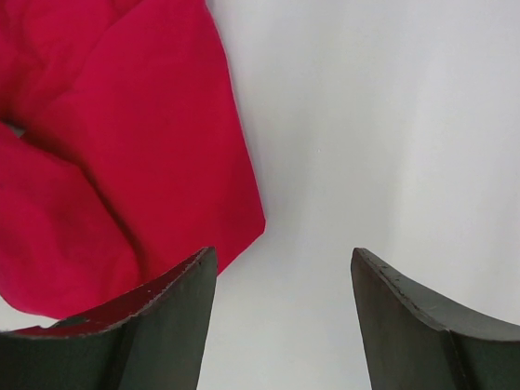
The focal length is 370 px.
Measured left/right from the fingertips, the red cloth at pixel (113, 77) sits 115 mm left.
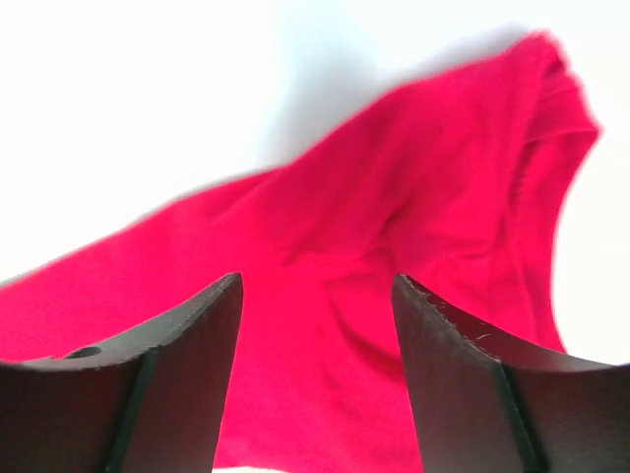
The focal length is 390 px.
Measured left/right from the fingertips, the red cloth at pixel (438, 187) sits 54 mm right.
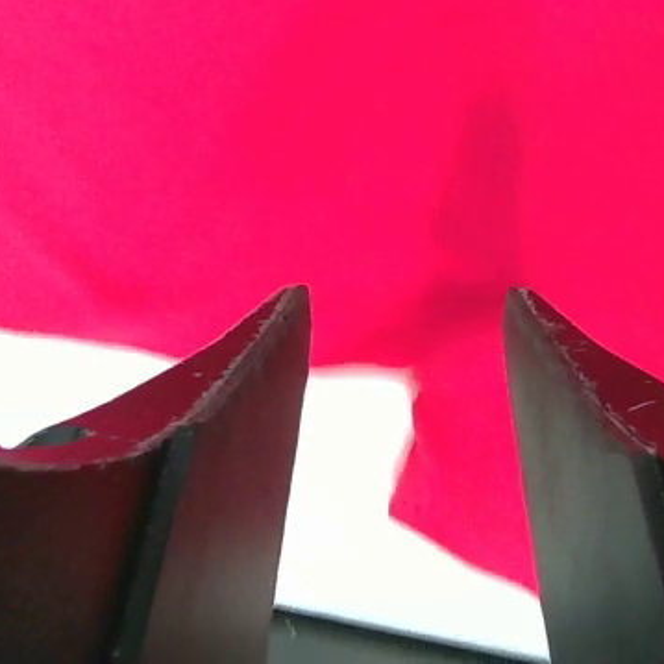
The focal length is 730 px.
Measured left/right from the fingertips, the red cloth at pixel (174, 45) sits 89 mm left.
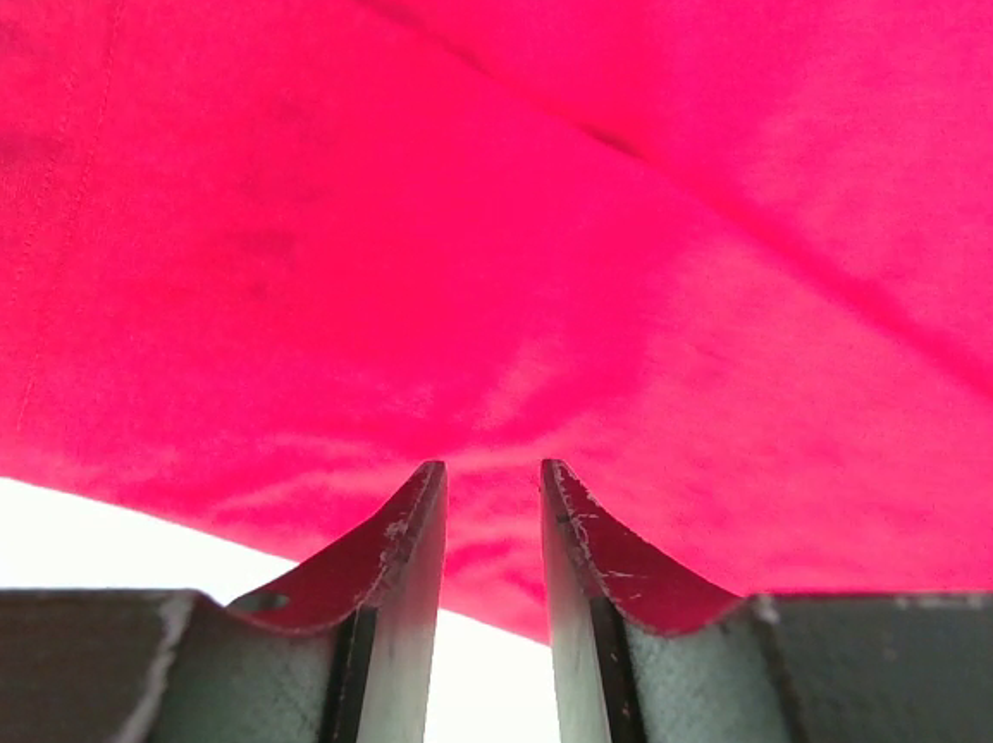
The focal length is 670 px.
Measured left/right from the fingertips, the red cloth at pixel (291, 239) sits 48 mm left.
